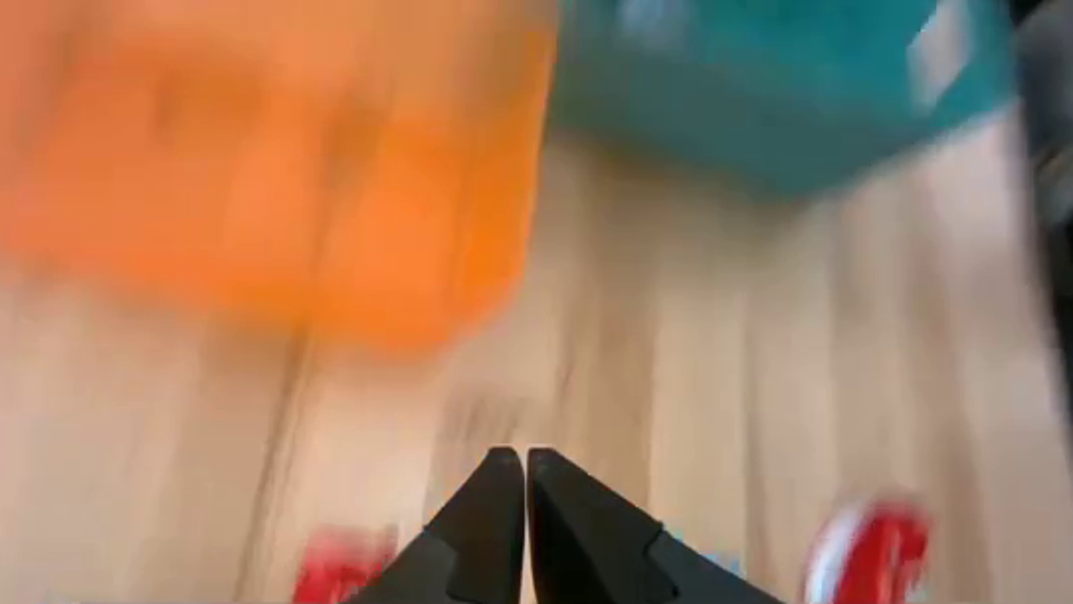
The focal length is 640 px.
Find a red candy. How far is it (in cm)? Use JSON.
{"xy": [870, 551], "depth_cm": 24.9}
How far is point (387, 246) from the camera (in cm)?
25.1
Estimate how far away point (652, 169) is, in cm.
29.8
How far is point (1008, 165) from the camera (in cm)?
37.1
